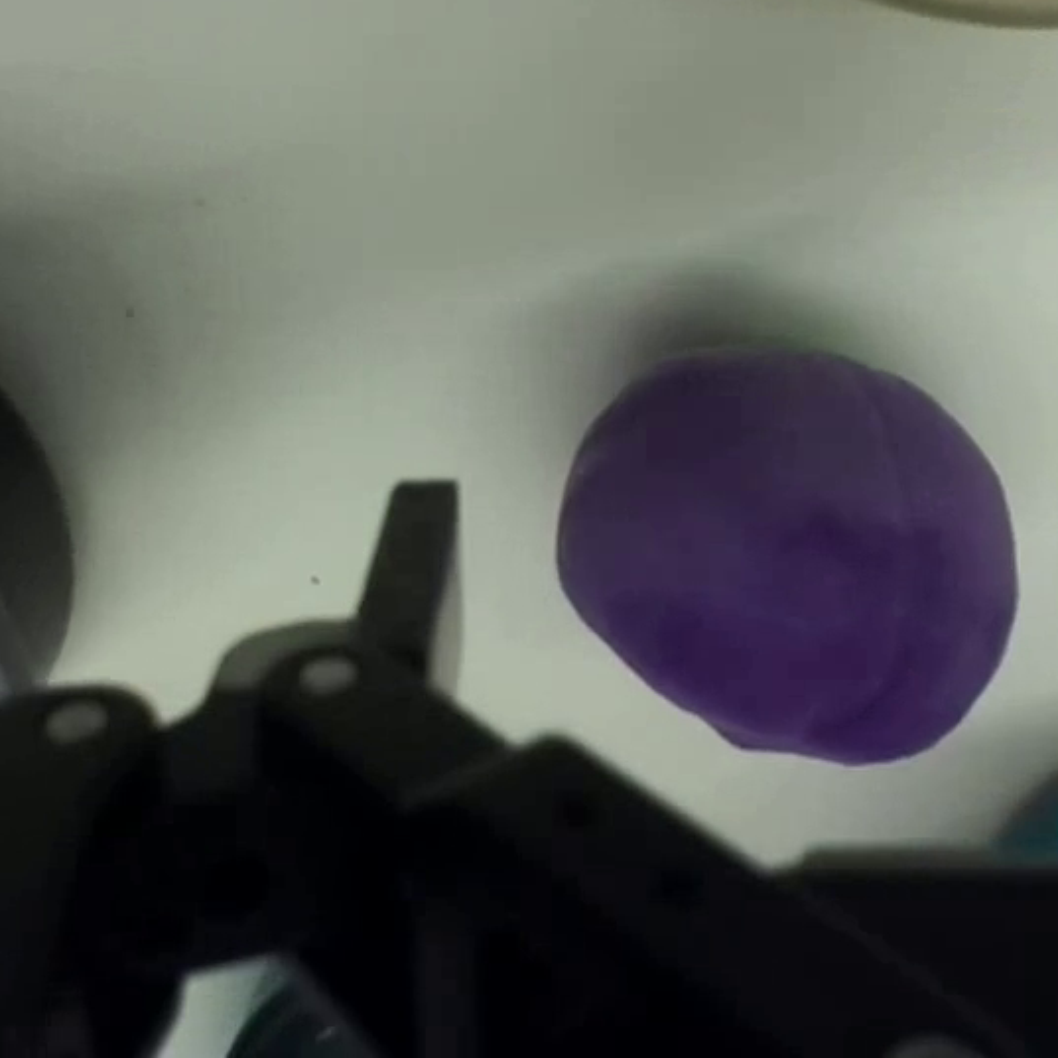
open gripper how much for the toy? 7.5 centimetres
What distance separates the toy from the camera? 22.0 centimetres
